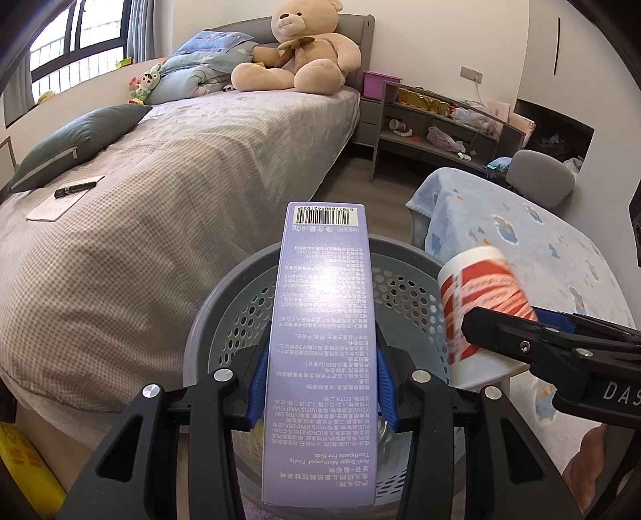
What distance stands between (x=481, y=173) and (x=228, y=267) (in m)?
1.300

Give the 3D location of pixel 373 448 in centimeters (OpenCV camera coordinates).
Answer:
(1.9, 6.5, 7.3)

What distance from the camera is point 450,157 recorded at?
3.479ft

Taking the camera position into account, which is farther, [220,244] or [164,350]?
[220,244]

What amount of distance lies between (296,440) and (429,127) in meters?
1.675

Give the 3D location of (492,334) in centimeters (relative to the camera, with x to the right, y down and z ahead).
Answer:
(7.8, 2.8, 9.1)

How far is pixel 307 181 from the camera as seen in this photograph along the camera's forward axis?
831 mm

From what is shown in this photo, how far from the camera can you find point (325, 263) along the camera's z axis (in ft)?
0.377

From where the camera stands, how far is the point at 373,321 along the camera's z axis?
0.329 ft

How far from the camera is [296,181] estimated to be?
72.7 cm

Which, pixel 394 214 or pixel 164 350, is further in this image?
pixel 394 214

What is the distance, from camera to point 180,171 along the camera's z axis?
0.306m

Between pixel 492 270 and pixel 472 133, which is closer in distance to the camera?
pixel 492 270

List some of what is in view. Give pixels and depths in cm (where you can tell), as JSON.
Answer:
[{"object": "long lilac toothpaste box", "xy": [323, 340], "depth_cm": 9.6}, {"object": "dark pillow", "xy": [76, 140]}, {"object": "teddy bear", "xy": [305, 52]}, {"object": "cup", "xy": [481, 296], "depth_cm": 11.4}, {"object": "bed", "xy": [160, 168], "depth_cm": 28.4}, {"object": "round grey perforated waste basket", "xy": [240, 288], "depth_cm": 21.6}]

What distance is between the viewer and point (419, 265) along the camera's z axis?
0.800 feet

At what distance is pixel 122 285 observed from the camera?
0.786 feet

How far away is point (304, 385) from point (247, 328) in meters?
0.172

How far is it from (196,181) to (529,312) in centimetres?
42.6
